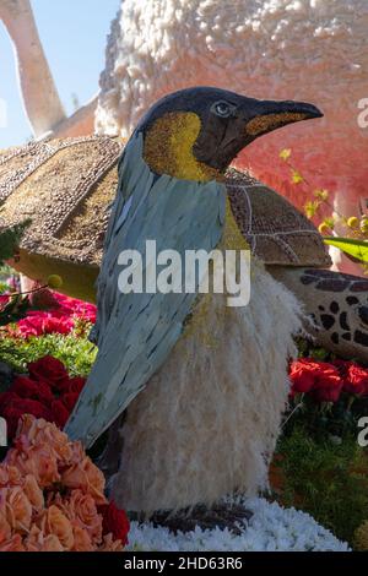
the penguin figure at (177, 337) width = 0.4 meters.
the penguin figure at (177, 337) depth value = 2.3 meters.
longest extent of the penguin figure at (177, 337) = 0.9 meters.
